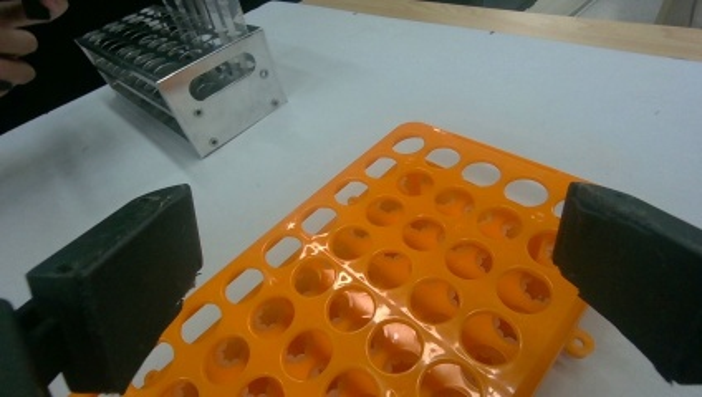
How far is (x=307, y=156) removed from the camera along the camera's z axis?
0.956 ft

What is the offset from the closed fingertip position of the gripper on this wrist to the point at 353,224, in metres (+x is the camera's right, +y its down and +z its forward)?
(-0.007, 0.005, 0.054)

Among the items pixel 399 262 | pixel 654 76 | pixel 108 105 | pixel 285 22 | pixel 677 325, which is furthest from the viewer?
pixel 285 22

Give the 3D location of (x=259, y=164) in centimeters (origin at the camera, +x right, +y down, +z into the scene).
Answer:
(-7.5, -2.8, 29.6)

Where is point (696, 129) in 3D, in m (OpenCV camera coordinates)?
(0.218, -0.043, 0.226)

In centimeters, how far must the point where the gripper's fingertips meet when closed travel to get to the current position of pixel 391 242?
4.5

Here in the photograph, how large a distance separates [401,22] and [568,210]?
41.8cm

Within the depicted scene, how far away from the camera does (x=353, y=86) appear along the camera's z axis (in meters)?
0.352

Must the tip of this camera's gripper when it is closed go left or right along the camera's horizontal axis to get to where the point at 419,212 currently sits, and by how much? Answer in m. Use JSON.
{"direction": "right", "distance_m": 0.023}

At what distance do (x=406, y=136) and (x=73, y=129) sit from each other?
0.407 m

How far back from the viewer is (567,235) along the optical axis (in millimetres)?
80

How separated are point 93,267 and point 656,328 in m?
0.098

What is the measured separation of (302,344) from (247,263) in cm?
4.7

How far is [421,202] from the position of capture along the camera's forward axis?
16.7 centimetres

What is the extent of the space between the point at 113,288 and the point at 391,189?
0.132 metres

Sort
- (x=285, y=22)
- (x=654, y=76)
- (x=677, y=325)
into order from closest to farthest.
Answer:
1. (x=677, y=325)
2. (x=654, y=76)
3. (x=285, y=22)

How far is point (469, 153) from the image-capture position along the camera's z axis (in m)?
0.183

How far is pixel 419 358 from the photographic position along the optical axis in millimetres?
121

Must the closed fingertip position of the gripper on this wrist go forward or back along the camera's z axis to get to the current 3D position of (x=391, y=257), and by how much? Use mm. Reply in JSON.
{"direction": "forward", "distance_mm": 42}

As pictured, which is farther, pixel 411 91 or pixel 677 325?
pixel 411 91

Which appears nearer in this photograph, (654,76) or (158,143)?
(654,76)

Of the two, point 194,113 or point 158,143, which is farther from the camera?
point 158,143

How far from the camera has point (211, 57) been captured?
0.288 metres

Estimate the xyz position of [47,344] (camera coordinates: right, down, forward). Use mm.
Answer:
(-46, 22, 55)

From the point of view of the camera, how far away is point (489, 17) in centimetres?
44.4

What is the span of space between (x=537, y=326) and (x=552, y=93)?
226mm

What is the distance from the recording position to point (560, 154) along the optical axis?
235mm
